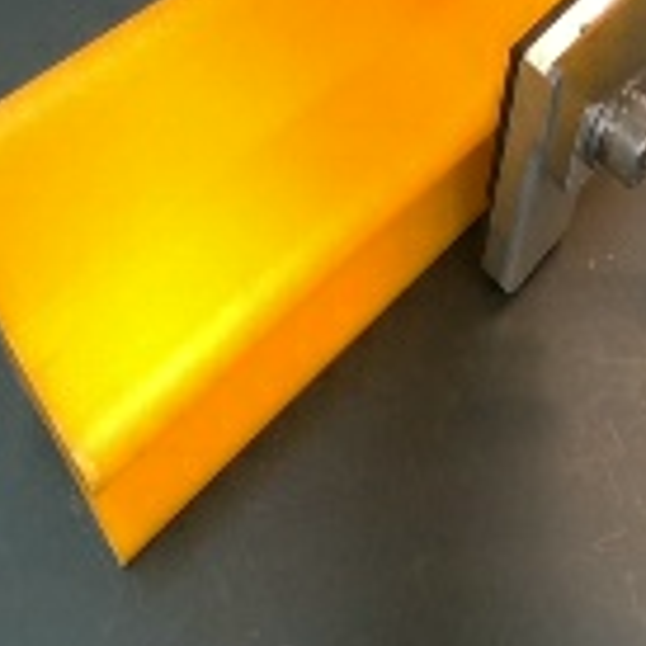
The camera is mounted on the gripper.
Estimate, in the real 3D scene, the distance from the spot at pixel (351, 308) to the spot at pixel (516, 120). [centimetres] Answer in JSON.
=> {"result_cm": 3.4}
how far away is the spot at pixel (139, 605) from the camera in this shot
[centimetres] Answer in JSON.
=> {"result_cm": 11.3}
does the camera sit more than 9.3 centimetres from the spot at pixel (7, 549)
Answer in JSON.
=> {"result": true}
